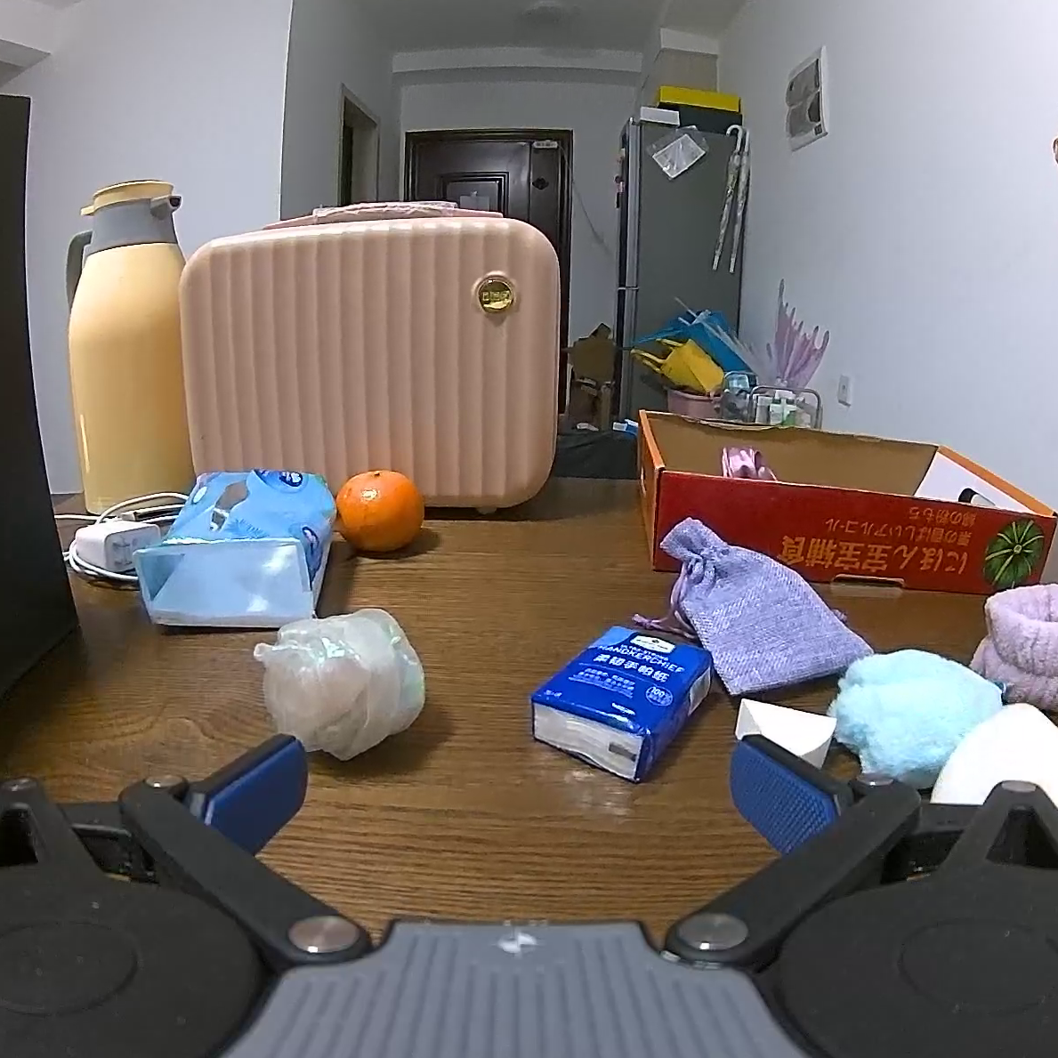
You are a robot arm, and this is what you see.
Sliding the cream thermos jug straight sideways out of the frame, which way is the shorter trip, right or left? -> left
A tray lid slides in from the camera's right side. Which is hidden last: the orange fruit @ (x=378, y=507) or the cream thermos jug? -> the cream thermos jug
Which image half, left or right, should the arm drop a lid in so it shares a side with the lavender drawstring fabric pouch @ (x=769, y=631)? -> right
Which vertical edge of the picture, left or right, is furthest from the lavender drawstring fabric pouch? -> left
Between the orange fruit @ (x=378, y=507) and the blue plastic tissue pack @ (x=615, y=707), which has the smaller pixel column number, counting from the image's left edge: the blue plastic tissue pack or the orange fruit @ (x=378, y=507)? -> the orange fruit
